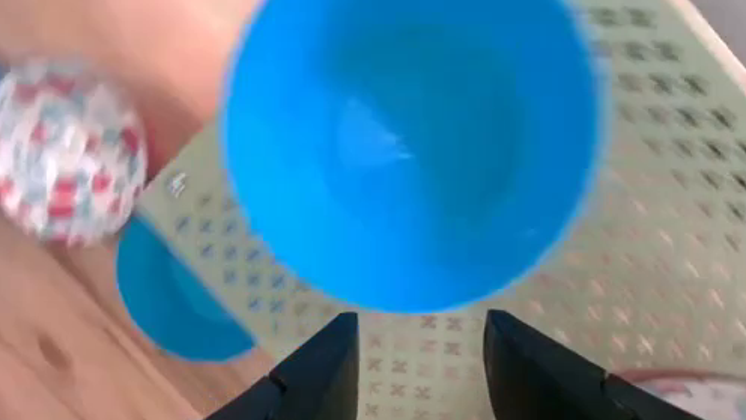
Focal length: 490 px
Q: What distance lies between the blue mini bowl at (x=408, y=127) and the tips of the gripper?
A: 8.0 cm
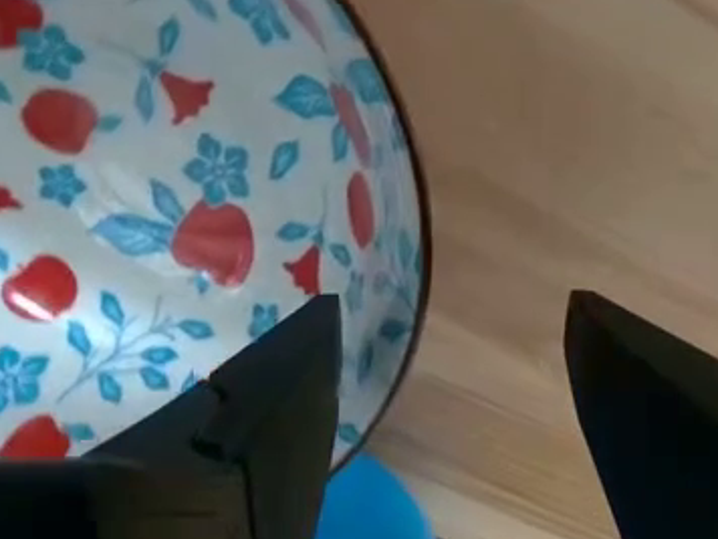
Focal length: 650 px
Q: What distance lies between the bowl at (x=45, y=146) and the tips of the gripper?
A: 9.4 cm
